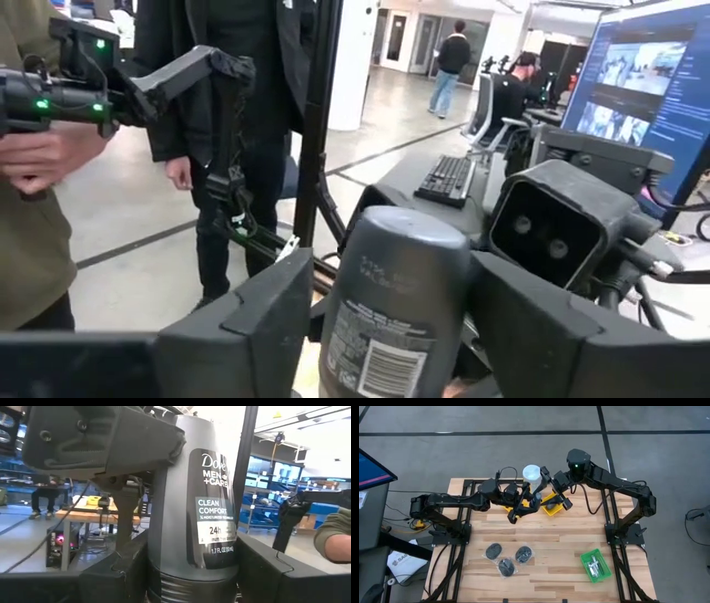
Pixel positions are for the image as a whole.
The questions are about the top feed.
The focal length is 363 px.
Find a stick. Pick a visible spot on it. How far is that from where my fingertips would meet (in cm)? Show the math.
Where the fingertips would meet: at (389, 262), depth ≈ 10.9 cm
Stick: at (387, 298), depth ≈ 8.9 cm
Forward = object depth - fingertip depth = 8.9 - 10.9 = -2.0 cm
Right of the fingertips ≈ -0.2 cm
Down from the fingertips ≈ 0.5 cm
Total distance = sqrt(forward^2 + right^2 + down^2) = sqrt((-2.0)^2 + (-0.2)^2 + 0.5^2) = 2.1 cm
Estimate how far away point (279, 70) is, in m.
1.02
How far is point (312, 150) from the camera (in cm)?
65.0
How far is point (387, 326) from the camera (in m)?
0.09
